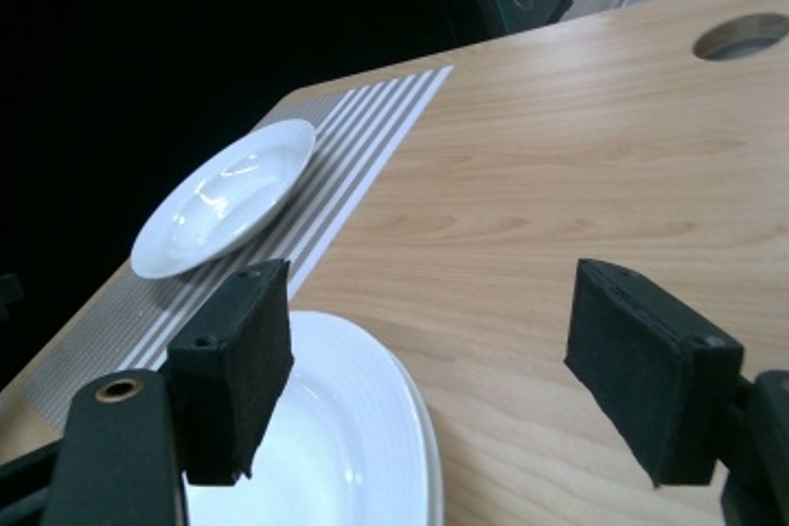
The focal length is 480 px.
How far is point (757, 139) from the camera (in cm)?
23.5
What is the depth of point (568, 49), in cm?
38.6
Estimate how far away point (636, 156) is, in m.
0.268
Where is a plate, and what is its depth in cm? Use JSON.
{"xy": [229, 198], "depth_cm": 50.5}
